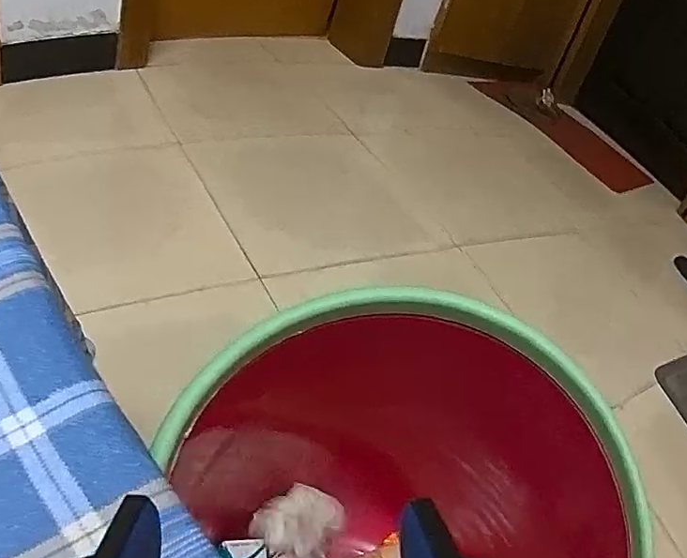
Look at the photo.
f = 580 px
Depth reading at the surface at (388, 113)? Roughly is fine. That's 1.78 m.
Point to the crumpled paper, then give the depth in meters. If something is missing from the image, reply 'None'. (299, 516), 0.39 m
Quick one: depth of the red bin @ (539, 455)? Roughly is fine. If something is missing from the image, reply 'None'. The camera is 0.30 m from the red bin @ (539, 455).
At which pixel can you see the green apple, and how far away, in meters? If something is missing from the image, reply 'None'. None
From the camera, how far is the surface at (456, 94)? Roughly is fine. 2.10 m.
